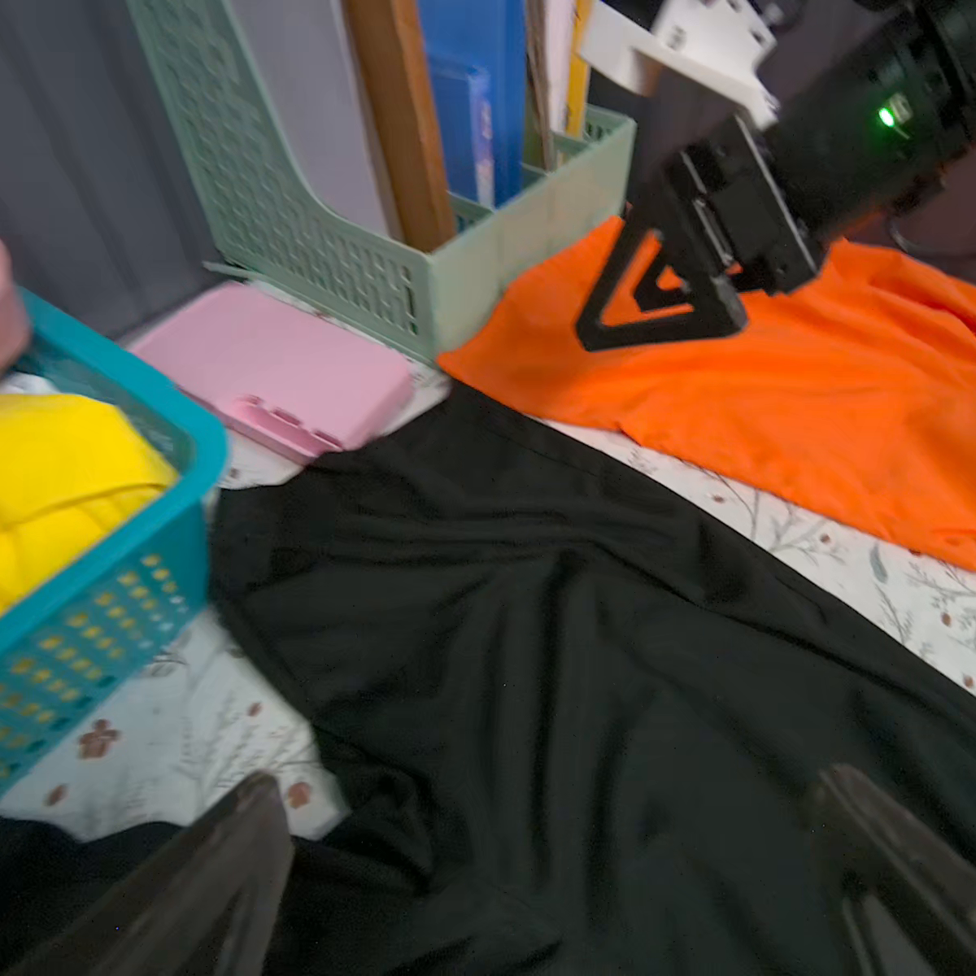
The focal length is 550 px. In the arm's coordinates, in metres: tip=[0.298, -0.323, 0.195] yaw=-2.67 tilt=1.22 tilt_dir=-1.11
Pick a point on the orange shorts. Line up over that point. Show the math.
Orange shorts: pixel (860, 407)
Where the gripper would land: (535, 923)
Error right in the image ~ 0.253 m
Error up in the image ~ 0.304 m
Image right, in the arm's axes = (cos(yaw), sin(yaw)) = (cos(-2.67), sin(-2.67)) = (-0.891, -0.454)
Image up, in the arm's axes = (-sin(yaw), cos(yaw)) = (0.454, -0.891)
Move = error right * image right + error up * image up = 0.253 * (-0.891, -0.454) + 0.304 * (0.454, -0.891) = (-0.087, -0.386) m
New position = tip + move = (0.298, -0.323) + (-0.087, -0.386) = (0.211, -0.709) m
Distance to move = sqrt((-0.087)**2 + (-0.386)**2) = 0.396 m
Lined up before the move (within 0.02 m)? 0.396 >= 0.02, so no
